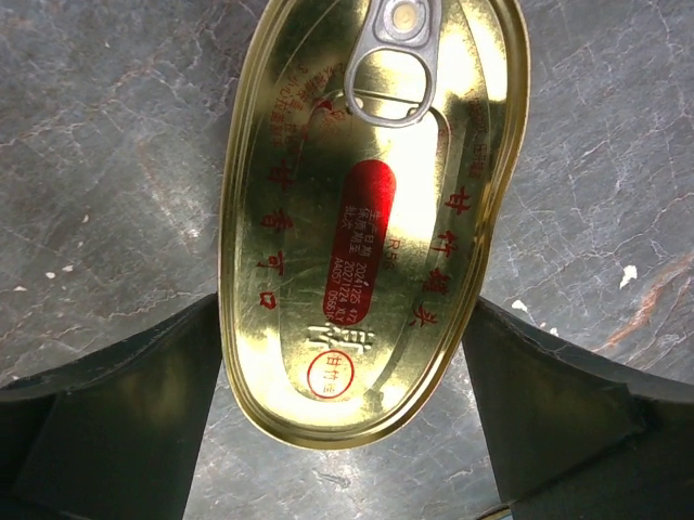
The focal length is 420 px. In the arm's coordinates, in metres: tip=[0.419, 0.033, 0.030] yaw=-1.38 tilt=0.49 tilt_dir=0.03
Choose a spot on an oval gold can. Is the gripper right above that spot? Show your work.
Oval gold can: pixel (369, 217)
Where the gripper would land: (341, 309)
Error right in the picture ~ 0.006 m
Error up in the picture ~ 0.041 m
Picture right, in the arm's axes = (cos(yaw), sin(yaw)) = (cos(-1.38), sin(-1.38)) = (0.190, -0.982)
Picture up, in the arm's axes = (-sin(yaw), cos(yaw)) = (0.982, 0.190)
Move = error right * picture right + error up * picture up = 0.006 * (0.190, -0.982) + 0.041 * (0.982, 0.190) = (0.041, 0.002) m
Goal = tip + move = (0.419, 0.033) + (0.041, 0.002) = (0.460, 0.035) m
Length of the move = sqrt(0.041**2 + 0.002**2) = 0.041 m
Lined up (within 0.02 m)? 0.041 >= 0.02, so no
